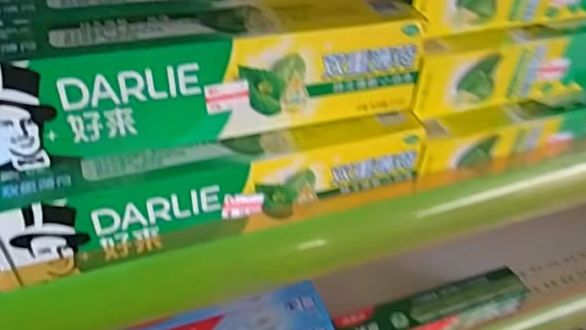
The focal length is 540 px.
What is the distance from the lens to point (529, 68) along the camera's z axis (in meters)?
0.355

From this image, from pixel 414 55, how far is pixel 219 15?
111 mm

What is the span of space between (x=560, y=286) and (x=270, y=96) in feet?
1.564

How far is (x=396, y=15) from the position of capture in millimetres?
302

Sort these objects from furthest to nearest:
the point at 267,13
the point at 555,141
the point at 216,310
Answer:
the point at 216,310, the point at 555,141, the point at 267,13

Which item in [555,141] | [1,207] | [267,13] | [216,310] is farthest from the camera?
[216,310]

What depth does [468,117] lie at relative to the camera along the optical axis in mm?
348

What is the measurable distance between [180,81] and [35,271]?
0.123 meters

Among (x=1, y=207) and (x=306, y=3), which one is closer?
(x=1, y=207)

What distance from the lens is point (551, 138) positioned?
0.367 meters

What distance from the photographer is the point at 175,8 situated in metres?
0.296

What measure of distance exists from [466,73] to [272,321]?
0.289 m

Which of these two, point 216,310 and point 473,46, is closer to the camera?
point 473,46

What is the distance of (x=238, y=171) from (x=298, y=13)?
91 millimetres

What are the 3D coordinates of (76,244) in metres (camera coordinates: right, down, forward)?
(-0.112, 0.041, 0.278)

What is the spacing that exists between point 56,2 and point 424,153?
22.2cm

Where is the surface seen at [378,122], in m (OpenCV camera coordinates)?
(0.051, -0.025, 0.325)

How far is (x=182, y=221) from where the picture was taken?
0.294 meters

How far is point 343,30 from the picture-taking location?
0.288m

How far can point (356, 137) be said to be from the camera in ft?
1.039

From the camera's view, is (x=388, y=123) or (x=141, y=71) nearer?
(x=141, y=71)

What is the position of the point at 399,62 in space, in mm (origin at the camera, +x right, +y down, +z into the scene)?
(61, -58, 312)

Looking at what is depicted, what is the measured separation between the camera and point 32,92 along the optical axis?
254 mm
